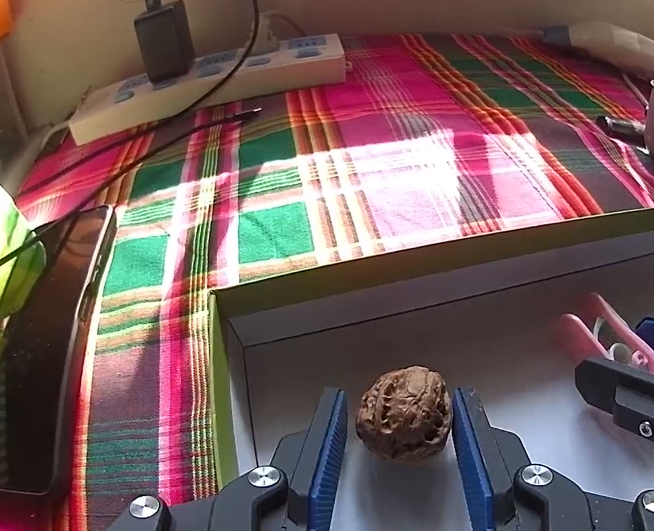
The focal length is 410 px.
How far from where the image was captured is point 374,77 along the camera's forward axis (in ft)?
1.06

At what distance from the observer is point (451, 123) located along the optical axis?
0.26 m

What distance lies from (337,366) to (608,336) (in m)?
0.10

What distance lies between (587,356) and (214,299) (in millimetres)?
131

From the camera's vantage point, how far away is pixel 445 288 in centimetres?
14.8

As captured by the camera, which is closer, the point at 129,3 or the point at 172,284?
the point at 172,284

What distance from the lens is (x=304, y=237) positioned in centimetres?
19.2

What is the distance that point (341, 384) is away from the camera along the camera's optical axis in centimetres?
13.9

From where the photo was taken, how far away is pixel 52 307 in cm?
17.3

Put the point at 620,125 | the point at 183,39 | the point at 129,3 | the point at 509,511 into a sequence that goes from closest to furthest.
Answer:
1. the point at 509,511
2. the point at 620,125
3. the point at 183,39
4. the point at 129,3

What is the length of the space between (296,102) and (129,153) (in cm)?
13.7

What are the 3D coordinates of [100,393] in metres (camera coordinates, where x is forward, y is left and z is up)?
(0.150, 0.100, -0.052)

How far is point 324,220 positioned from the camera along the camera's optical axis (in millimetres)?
199

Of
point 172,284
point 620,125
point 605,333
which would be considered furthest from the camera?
point 620,125

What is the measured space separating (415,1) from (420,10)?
0.52 inches

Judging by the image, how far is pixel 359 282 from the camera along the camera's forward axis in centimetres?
13.8

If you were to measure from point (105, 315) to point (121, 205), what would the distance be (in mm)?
88

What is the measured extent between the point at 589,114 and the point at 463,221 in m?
0.20

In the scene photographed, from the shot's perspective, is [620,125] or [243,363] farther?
[620,125]

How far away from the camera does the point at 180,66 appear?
1.020 ft

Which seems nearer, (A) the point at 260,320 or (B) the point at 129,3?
(A) the point at 260,320

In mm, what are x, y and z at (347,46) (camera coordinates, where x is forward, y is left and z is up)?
(385, -13, 231)

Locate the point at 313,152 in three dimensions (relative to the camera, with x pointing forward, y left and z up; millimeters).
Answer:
(241, 9, 68)
